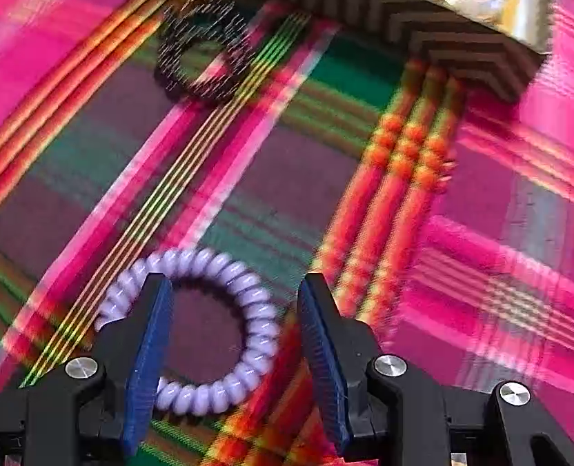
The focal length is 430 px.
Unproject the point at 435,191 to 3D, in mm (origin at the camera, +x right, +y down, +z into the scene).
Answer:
(57, -15, 154)

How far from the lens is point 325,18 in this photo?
0.620 feet

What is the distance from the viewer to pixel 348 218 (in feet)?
0.483

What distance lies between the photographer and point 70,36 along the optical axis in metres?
0.174

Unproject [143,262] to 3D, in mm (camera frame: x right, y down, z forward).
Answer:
(-44, 10, 127)

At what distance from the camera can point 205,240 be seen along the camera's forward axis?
14.0 centimetres

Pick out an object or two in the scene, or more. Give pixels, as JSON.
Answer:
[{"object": "lilac coil hair tie", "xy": [196, 338]}]

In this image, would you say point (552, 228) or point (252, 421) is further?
point (552, 228)

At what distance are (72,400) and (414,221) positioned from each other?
122 mm

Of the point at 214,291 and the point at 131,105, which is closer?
the point at 214,291

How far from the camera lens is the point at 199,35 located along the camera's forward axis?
17.5 cm

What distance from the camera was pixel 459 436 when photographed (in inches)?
2.93

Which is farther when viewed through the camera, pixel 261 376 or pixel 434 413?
pixel 261 376

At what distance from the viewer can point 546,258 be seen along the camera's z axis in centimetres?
14.7

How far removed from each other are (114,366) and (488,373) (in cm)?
11.7

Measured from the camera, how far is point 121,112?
0.158 m

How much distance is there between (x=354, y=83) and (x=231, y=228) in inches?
3.31
